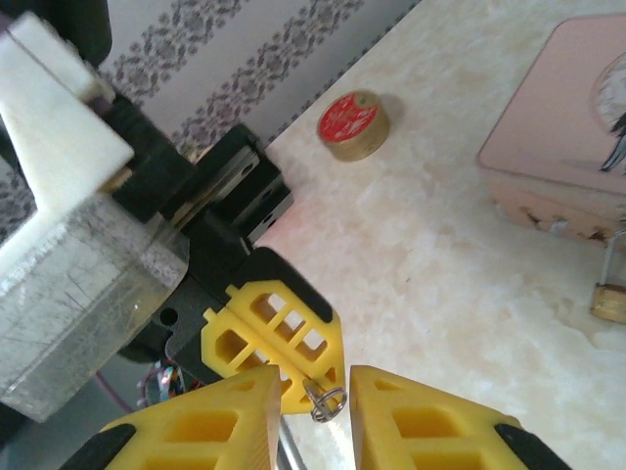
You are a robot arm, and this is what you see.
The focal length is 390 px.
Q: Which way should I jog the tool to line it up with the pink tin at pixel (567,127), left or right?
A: Right.
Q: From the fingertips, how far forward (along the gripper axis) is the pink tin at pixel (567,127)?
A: 9.5 inches.
